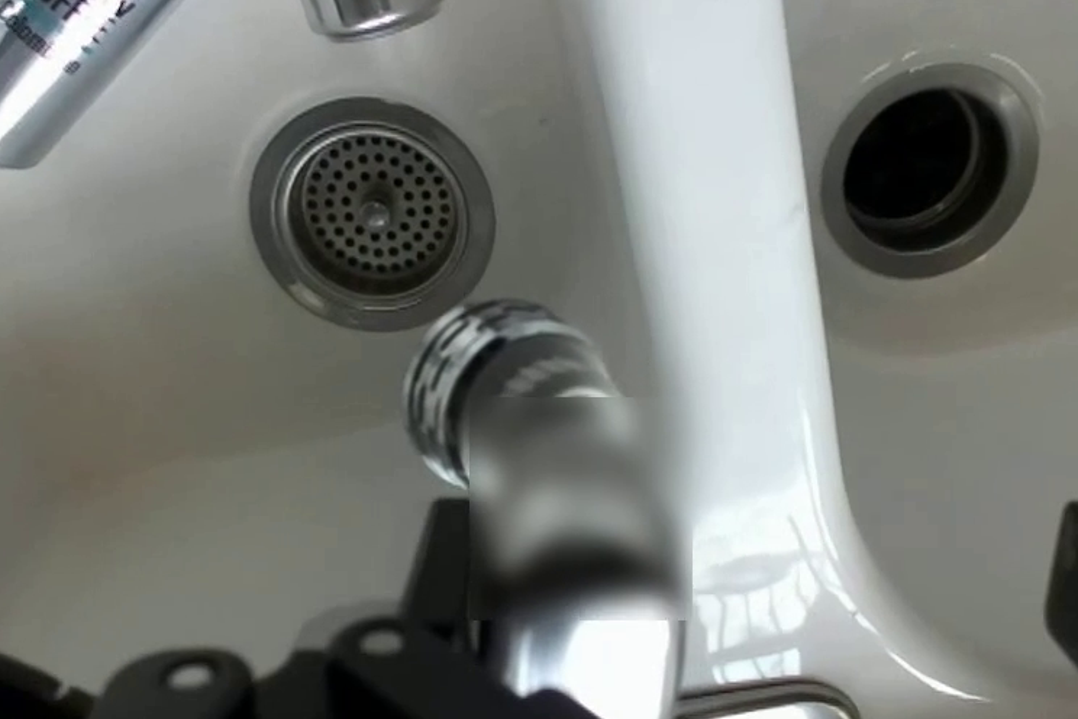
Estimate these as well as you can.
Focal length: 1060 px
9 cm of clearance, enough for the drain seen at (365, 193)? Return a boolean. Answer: false
